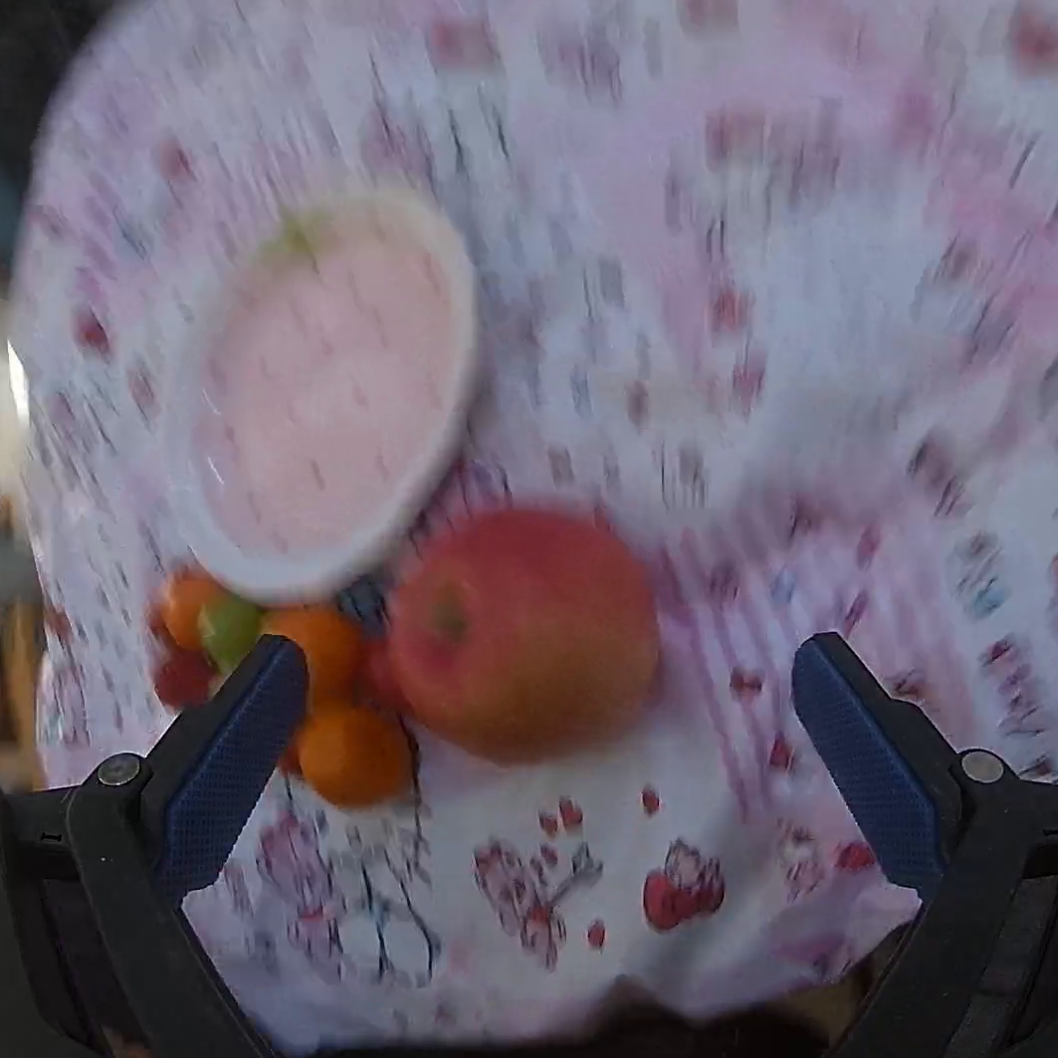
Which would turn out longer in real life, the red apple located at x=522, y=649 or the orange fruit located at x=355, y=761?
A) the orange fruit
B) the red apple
B

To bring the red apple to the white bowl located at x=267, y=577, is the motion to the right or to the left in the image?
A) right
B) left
B

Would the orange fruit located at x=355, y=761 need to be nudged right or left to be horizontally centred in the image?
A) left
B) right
B

